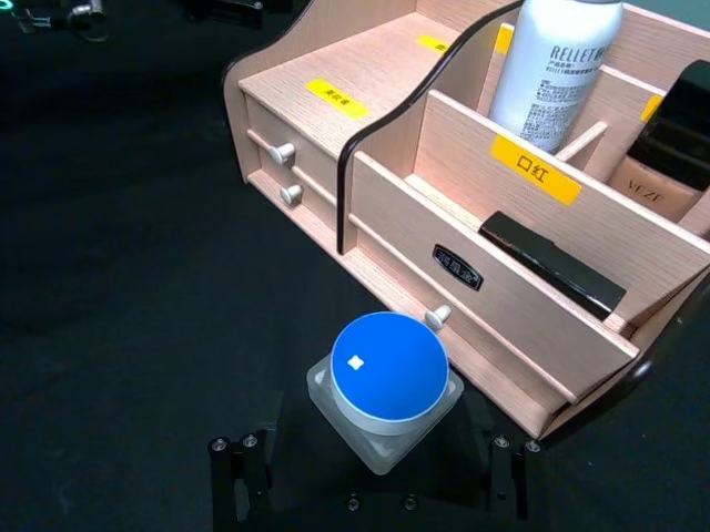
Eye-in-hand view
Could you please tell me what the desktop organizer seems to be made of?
It seems to be made of light-coloured wood or a wood-effect board.
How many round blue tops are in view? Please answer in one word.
One
Tell me how far into the scene the surface at x=326, y=316 sits, measured from the camera. Give it in centimeters. Use a full sentence.
Along the camera's viewing axis, the surface at x=326, y=316 is 27.5 cm out.
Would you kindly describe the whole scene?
A light wood-look organizer with small drawers and yellow labels stands on a dark surface, holding a white bottle, a black-capped bottle and a dark slim item. In front of it is an object with a round blue top and a translucent, squarish base. Parts of a black gripper show at the bottom edge.
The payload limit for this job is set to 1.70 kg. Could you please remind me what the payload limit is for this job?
1.70 kg
